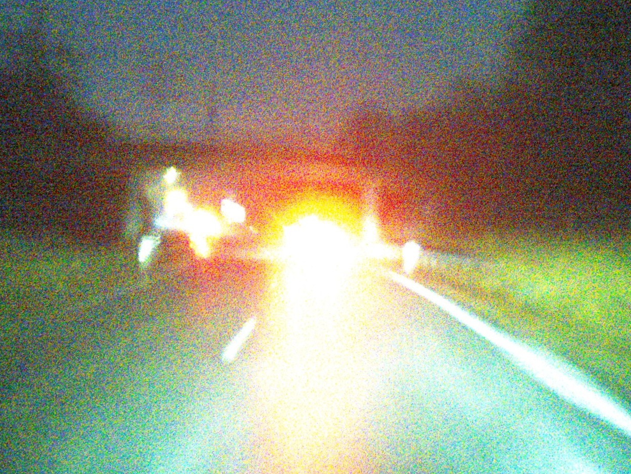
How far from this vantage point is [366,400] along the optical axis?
7.53 meters

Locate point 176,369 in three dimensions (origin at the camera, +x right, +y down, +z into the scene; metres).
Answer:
(-1.54, 1.40, 9.19)

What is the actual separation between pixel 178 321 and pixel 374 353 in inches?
188

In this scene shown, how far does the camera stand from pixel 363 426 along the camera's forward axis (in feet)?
21.3

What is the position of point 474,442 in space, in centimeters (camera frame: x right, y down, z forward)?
(118, 145, 605)

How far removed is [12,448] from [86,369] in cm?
333

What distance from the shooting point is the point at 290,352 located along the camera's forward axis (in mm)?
10435

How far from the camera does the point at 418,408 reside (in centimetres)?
728

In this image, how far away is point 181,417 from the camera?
6920 millimetres

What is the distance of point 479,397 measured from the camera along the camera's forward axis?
756 cm

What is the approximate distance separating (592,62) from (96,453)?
67.1ft

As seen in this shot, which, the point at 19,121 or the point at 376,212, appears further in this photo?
the point at 376,212

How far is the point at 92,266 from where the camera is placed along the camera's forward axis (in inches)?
1134

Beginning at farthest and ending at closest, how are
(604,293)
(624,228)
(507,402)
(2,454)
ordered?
1. (624,228)
2. (604,293)
3. (507,402)
4. (2,454)

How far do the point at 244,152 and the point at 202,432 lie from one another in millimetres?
43661

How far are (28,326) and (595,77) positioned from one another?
16645 millimetres

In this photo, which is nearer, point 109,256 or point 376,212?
point 109,256

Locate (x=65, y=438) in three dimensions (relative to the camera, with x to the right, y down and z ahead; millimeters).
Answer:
(-1876, 1438, 6283)

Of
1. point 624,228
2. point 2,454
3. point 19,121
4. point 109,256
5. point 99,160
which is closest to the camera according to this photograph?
point 2,454

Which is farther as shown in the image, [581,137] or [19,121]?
[19,121]

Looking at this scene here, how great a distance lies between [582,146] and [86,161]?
2927 centimetres

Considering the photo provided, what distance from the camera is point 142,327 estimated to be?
13.6 meters

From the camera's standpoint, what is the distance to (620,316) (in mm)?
15122
